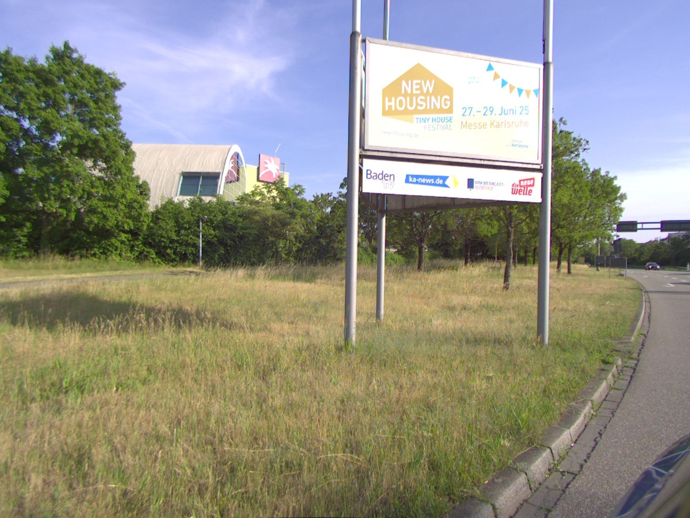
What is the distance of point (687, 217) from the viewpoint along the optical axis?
6008 centimetres

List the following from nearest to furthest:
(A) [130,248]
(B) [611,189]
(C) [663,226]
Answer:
(A) [130,248], (B) [611,189], (C) [663,226]

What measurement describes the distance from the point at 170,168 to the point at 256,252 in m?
23.9

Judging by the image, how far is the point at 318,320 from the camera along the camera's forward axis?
9.68m

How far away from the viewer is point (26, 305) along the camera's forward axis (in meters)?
9.12

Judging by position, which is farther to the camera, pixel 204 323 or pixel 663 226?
pixel 663 226

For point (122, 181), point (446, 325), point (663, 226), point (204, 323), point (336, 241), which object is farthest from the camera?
point (663, 226)

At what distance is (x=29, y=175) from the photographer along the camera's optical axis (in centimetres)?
2213

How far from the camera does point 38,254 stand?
2495 cm

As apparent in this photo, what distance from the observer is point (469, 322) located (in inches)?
352

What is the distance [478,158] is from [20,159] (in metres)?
28.0

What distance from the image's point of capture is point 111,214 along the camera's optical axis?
23.7m

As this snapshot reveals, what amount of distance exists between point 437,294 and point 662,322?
697cm

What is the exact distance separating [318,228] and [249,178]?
91.3 feet

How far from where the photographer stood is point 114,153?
24.8 meters

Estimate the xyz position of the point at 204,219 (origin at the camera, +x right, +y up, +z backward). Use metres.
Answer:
(-9.72, 2.66, -29.04)

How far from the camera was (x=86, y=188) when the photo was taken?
25538mm

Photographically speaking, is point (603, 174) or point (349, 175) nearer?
point (349, 175)

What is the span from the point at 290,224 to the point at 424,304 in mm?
25282

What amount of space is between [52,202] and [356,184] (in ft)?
75.2

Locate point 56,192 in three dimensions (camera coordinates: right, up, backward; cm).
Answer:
(-1577, 348, -2242)

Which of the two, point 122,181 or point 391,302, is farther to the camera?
point 122,181

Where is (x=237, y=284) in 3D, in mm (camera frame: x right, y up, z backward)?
(-4145, -956, -16270)
